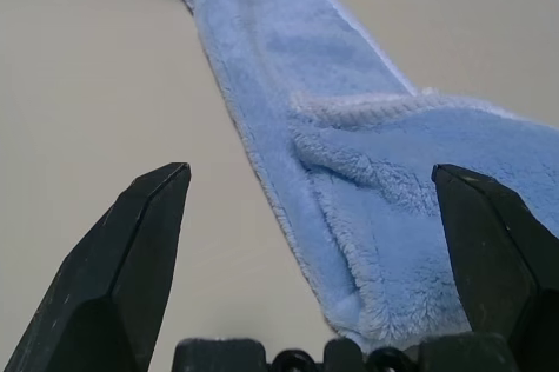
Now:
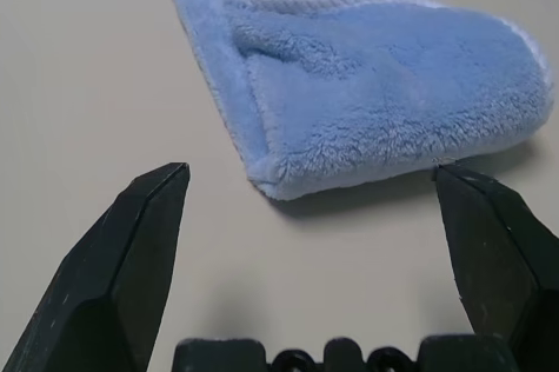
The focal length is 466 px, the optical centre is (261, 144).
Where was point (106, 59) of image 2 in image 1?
[148, 160]
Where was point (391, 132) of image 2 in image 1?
hidden
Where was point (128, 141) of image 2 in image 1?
[183, 265]
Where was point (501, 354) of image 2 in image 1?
on the gripper
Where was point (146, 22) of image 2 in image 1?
[186, 114]
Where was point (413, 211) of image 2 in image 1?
hidden
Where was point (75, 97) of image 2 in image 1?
hidden
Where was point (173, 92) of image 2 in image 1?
[224, 200]
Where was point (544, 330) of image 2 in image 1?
on the gripper
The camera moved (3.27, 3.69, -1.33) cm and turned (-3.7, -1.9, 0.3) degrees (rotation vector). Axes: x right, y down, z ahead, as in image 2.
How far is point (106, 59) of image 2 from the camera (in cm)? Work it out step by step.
Match in image 1: (148, 160)
Lens distortion: small
Without the rotation = (148, 160) rotated by (3.7, 1.9, -0.3) degrees = (164, 130)
Disparity in y = 130 − 59 = 71 px
Pixels from centre = 130 − 144 = -14 px
Depth = (focal length × move down − pixels from centre × move ahead) ÷ disparity = (466 × 3.69 − (-14) × (-1.33)) ÷ 71 = (1719.54 − 18.62) ÷ 71 = 1700.92 ÷ 71 = 24.0 cm
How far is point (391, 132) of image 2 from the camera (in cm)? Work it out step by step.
Match in image 1: hidden, so can't triangulate
Depth ≈ 16.9 cm
